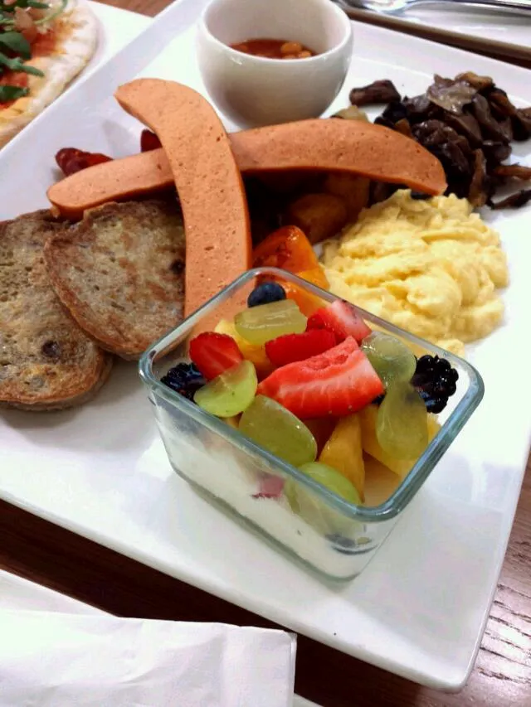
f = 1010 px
depth to the toasted bread slice seen at (122, 273) (inches):
16.6
range to the square glass dish seen at (276, 479) (inches):
12.5
distance camera to the spot at (289, 109) (inches):
19.7
lens-to-mango chunk seen at (347, 451) distance (inches):
12.5
camera-to-sliced strawberry seen at (325, 383) distance (inches):
12.6
the spot at (219, 390) camera distance (inches):
12.9
camera range to the spot at (80, 505) (inches):
14.0
the scrambled egg seen at (421, 268) camera distance (inches):
16.7
